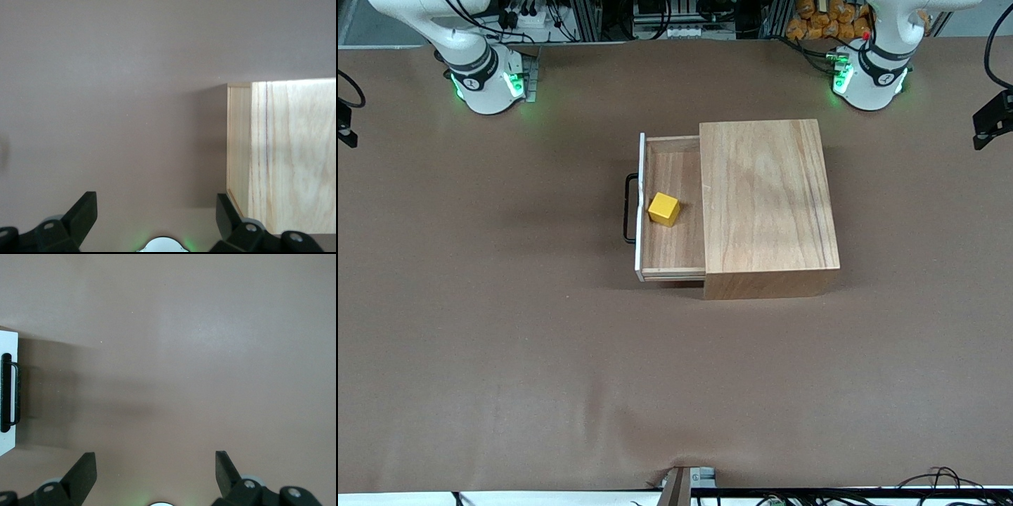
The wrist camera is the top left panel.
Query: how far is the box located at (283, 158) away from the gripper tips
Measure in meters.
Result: Close to 0.359 metres.
